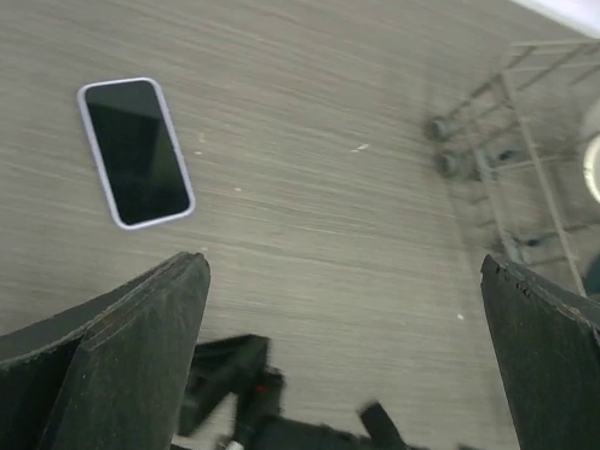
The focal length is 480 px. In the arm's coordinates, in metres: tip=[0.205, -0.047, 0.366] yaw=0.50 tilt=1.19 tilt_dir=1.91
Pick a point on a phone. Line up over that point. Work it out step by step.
Phone: at (137, 151)
Where the gripper would land: (207, 318)
Gap right in the picture ≈ -0.082 m
Gap up in the picture ≈ 0.159 m
Picture right, in the arm's axes = (cos(yaw), sin(yaw)) = (cos(0.50), sin(0.50)) = (0.878, 0.479)
Picture up, in the arm's axes = (-sin(yaw), cos(yaw)) = (-0.479, 0.878)
Move = gap right · picture right + gap up · picture up = -0.082 · (0.878, 0.479) + 0.159 · (-0.479, 0.878) = (-0.148, 0.100) m
Goal = tip + move = (0.205, -0.047) + (-0.148, 0.100) = (0.057, 0.053) m
Distance to move = √((-0.148)² + 0.100²) = 0.179 m
Lined up to begin with (within 0.02 m)? 0.179 ≥ 0.02, so no
